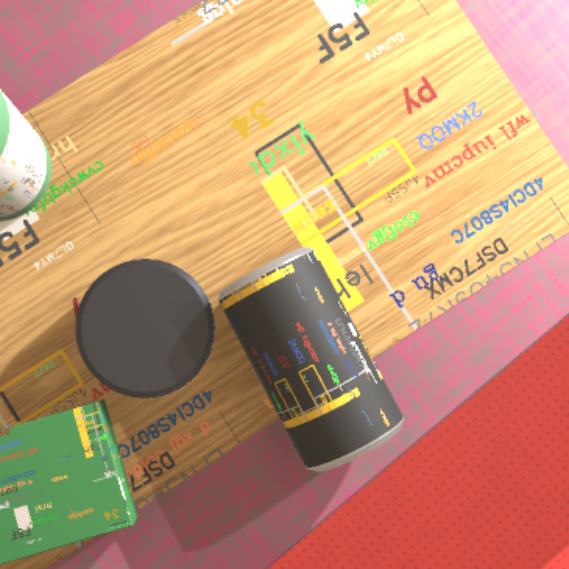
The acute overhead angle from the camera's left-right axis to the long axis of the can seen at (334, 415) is 62°.
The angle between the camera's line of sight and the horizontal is 84°.
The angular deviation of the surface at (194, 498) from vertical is 90°.
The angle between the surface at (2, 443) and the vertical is 90°.
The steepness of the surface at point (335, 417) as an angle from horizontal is 10°.
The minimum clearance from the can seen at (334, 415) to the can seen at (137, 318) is 0.2in.
